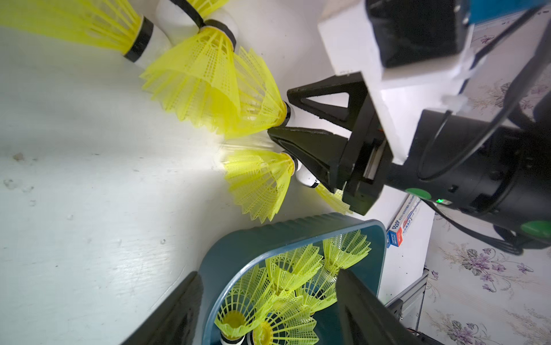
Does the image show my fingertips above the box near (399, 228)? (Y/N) N
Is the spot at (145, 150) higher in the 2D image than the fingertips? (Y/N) Y
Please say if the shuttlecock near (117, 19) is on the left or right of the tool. left
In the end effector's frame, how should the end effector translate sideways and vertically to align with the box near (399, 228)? 10.3 inches to the right, 7.6 inches down
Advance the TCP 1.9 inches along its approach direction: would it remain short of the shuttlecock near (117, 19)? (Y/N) Y
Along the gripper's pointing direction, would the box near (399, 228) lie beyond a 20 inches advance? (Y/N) N
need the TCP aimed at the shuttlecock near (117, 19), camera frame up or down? up
